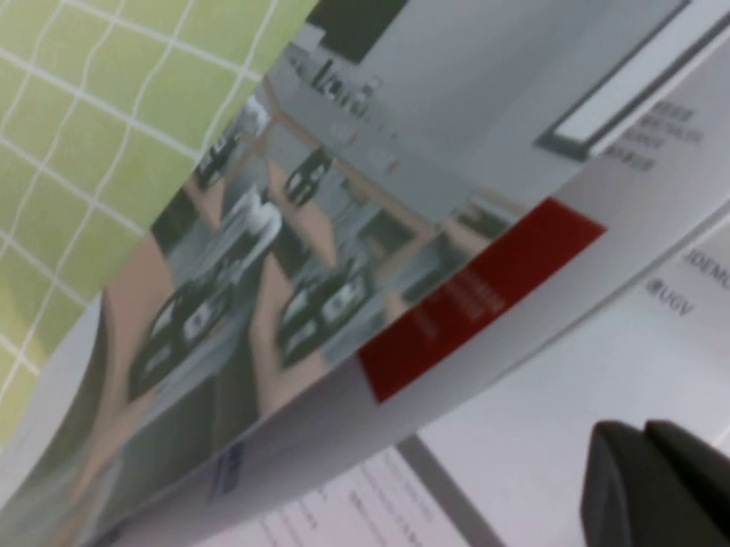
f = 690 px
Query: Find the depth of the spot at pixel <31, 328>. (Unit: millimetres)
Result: 334 mm
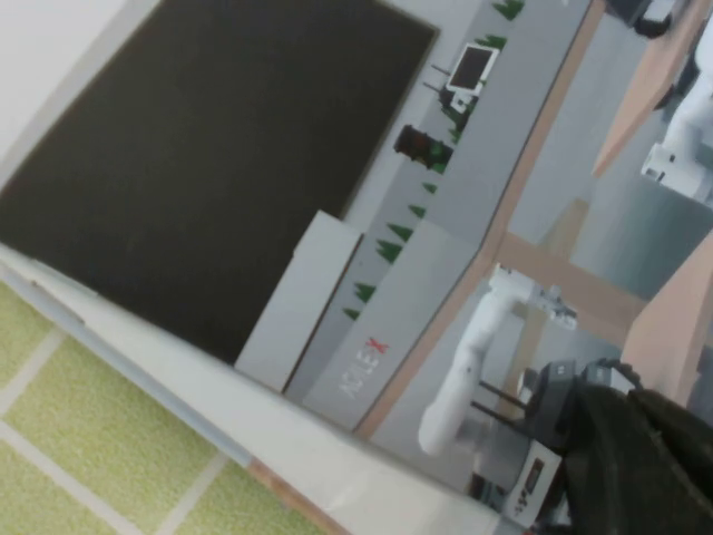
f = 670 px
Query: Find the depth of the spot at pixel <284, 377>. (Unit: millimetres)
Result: 148 mm
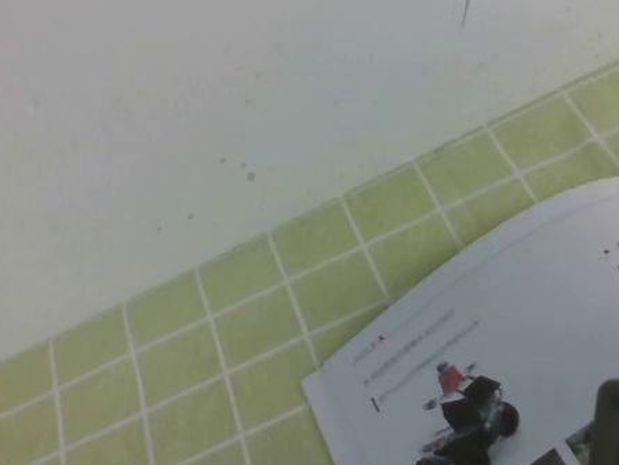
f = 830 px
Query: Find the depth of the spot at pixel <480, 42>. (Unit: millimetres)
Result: 476 mm
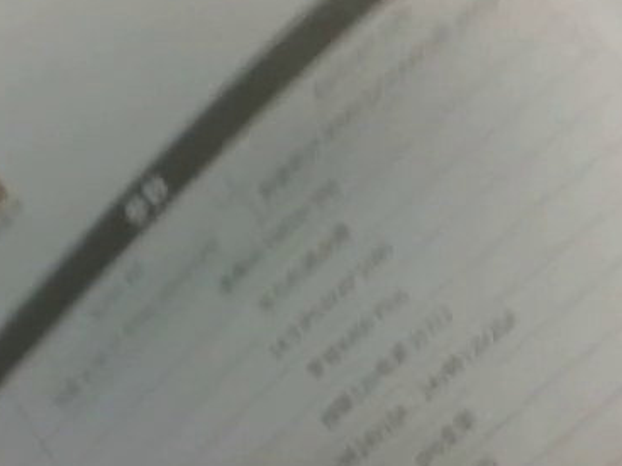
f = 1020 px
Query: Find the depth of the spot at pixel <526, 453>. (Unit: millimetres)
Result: 181 mm
